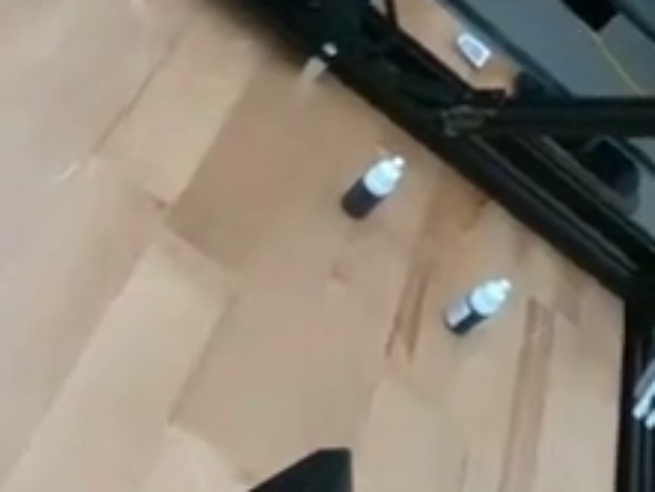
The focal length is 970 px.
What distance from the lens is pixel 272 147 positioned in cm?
60.8

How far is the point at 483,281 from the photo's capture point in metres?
0.656

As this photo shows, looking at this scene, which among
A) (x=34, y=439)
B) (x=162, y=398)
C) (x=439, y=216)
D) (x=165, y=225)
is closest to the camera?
(x=34, y=439)

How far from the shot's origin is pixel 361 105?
690mm

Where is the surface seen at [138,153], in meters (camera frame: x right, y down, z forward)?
(-0.098, -0.048, 0.541)

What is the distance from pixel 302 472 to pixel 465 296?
55.0 cm

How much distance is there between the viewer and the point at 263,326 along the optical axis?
1.709 ft

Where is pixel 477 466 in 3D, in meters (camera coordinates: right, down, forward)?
(0.089, 0.129, 0.552)

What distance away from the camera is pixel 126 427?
442mm

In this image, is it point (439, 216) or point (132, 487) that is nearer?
point (132, 487)

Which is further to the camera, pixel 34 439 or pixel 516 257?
pixel 516 257

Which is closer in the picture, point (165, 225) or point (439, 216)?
point (165, 225)

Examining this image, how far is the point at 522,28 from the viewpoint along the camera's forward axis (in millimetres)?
905

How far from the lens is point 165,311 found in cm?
49.0

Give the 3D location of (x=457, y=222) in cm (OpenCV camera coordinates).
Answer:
(9.3, -1.6, 67.9)

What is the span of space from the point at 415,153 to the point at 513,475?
0.814 ft

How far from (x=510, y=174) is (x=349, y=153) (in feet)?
0.476

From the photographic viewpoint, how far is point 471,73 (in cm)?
78.0

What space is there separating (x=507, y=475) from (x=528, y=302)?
0.503ft

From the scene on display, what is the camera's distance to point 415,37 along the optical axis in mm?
761

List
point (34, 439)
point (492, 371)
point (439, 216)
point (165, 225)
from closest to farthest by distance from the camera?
point (34, 439) → point (165, 225) → point (492, 371) → point (439, 216)

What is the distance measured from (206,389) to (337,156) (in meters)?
0.217

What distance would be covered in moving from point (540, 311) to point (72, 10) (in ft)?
1.169
